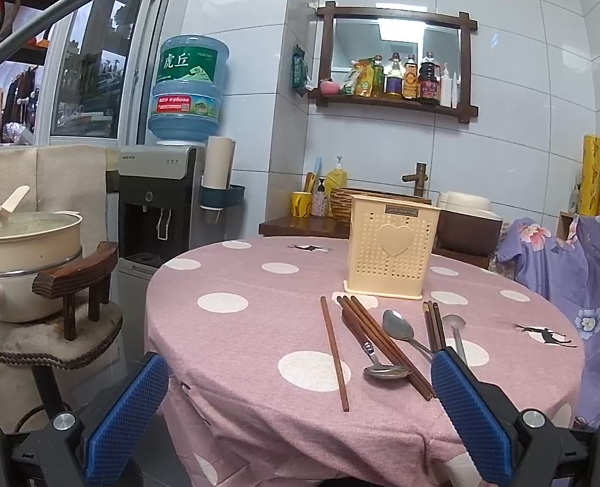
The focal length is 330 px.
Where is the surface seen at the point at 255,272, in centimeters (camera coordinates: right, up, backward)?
(-8.1, -5.2, -58.1)

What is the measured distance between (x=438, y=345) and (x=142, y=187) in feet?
3.27

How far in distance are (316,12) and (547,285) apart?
1.54 m

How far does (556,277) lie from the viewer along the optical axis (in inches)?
31.25

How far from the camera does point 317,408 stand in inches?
9.34

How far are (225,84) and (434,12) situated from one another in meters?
1.06

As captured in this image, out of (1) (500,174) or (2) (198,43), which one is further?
(1) (500,174)

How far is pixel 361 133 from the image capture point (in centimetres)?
141.7

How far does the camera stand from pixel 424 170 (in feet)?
4.22

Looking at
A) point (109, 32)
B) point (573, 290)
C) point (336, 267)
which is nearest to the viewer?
point (336, 267)

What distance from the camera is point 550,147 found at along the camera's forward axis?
1145 mm

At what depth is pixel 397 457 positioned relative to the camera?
0.20 metres

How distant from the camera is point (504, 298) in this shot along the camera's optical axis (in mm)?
544

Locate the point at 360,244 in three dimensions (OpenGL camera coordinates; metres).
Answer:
(0.094, -0.002, -0.498)

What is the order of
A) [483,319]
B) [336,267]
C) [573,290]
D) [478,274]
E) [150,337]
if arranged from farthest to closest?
[573,290] > [478,274] > [336,267] > [483,319] > [150,337]

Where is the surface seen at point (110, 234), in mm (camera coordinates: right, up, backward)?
(-698, 41, -1054)

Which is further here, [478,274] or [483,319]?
[478,274]

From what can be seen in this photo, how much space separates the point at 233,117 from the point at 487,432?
4.119ft

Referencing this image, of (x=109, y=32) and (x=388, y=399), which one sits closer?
(x=388, y=399)

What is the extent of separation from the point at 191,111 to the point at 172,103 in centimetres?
7.4

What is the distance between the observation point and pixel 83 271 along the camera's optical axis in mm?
447

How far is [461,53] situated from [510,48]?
285mm

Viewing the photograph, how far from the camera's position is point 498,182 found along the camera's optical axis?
1265mm
